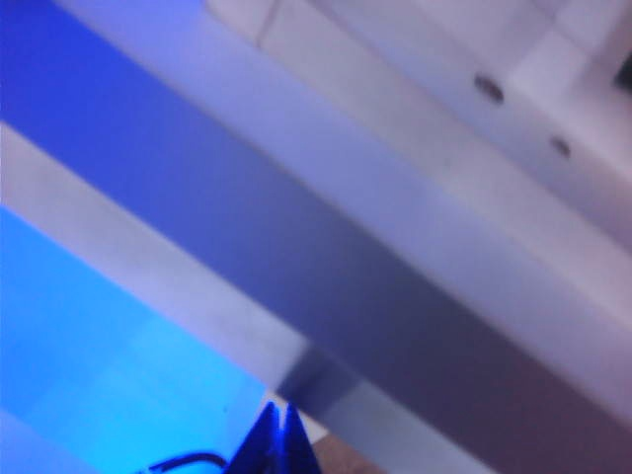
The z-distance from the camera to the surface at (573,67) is 0.14 m.
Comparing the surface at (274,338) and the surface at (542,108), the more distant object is the surface at (542,108).
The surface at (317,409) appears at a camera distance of 0.08 m.
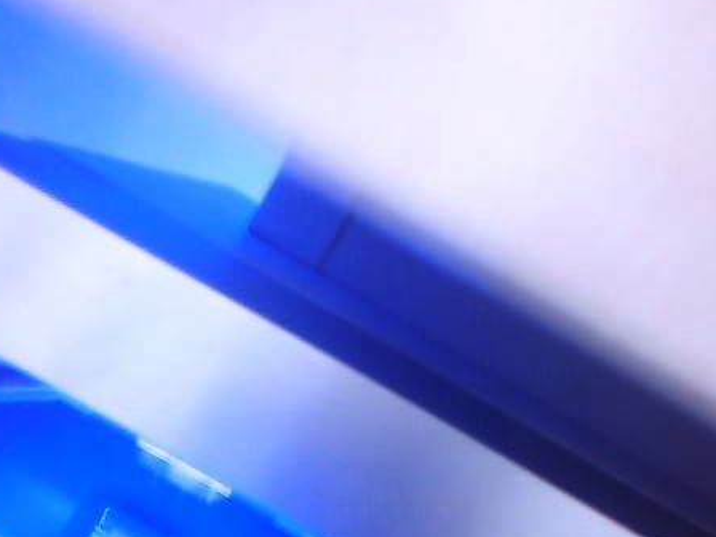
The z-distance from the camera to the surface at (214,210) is 0.07 m.
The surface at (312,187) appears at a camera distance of 0.06 m.
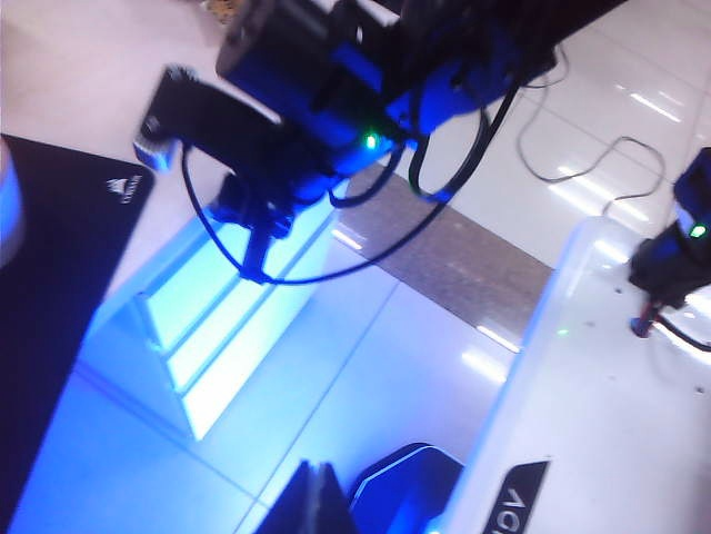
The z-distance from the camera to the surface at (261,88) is 0.27 m.
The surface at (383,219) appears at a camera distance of 1.40 m.
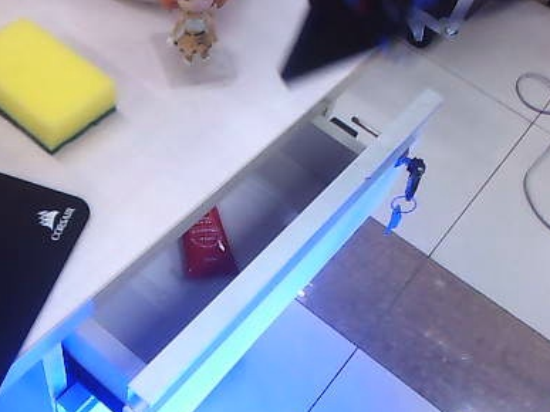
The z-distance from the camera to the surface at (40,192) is 0.45 m.
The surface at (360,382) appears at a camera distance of 1.24 m.
